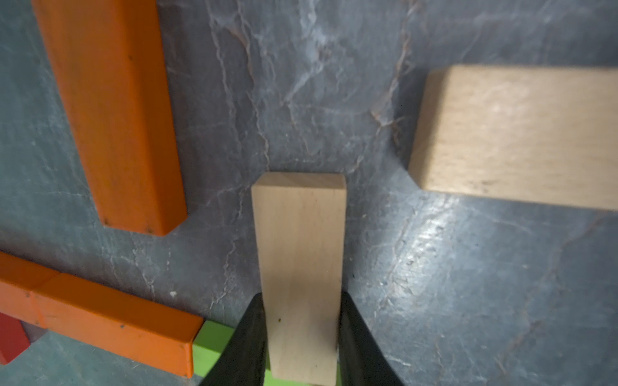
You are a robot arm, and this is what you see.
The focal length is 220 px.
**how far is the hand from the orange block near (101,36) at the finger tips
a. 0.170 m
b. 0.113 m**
b

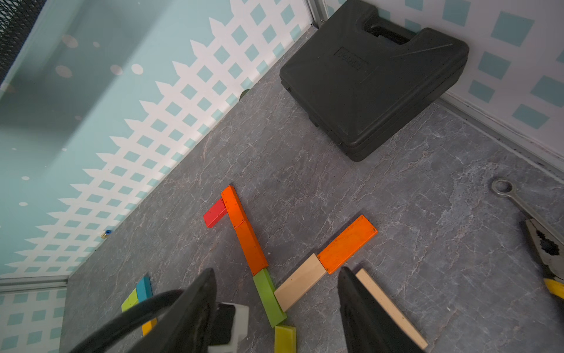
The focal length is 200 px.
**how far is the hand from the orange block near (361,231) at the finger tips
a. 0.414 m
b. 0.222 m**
b

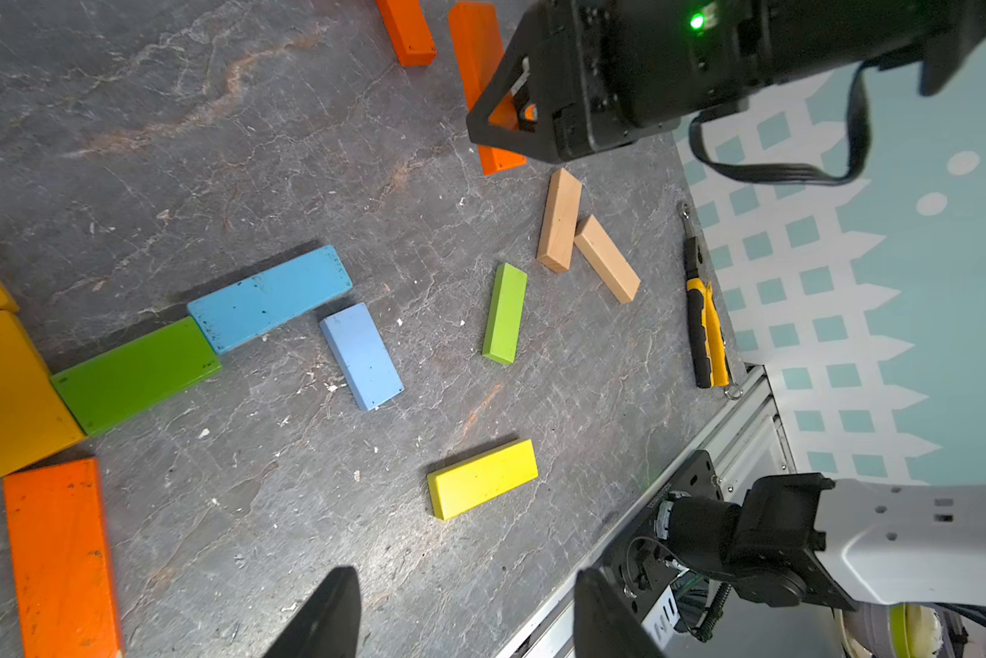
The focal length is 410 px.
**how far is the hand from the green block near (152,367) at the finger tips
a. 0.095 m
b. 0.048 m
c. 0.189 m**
c

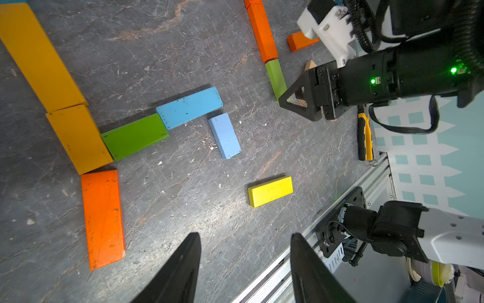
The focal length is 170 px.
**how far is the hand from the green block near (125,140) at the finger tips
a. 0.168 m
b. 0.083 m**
a

